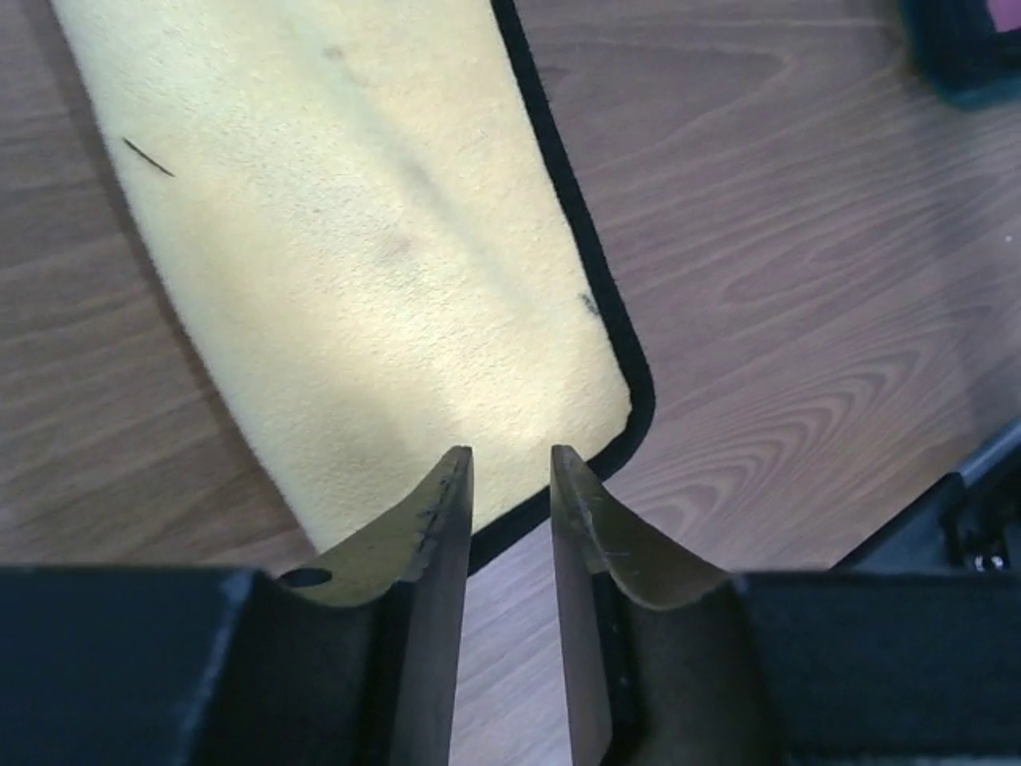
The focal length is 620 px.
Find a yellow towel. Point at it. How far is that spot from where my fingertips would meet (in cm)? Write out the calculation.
Where the fingertips would meet: at (508, 455), depth: about 14.9 cm
Yellow towel: at (348, 216), depth: about 19.5 cm
Ahead = object depth - fingertip depth = 19.5 - 14.9 = 4.6 cm
Right of the fingertips: about -5.1 cm
Down from the fingertips: about -7.0 cm
Distance = sqrt(ahead^2 + right^2 + down^2) = sqrt(4.6^2 + (-5.1)^2 + (-7.0)^2) = 9.8 cm
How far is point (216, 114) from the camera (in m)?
0.178
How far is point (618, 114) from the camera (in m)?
0.252
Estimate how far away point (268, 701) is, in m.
0.038
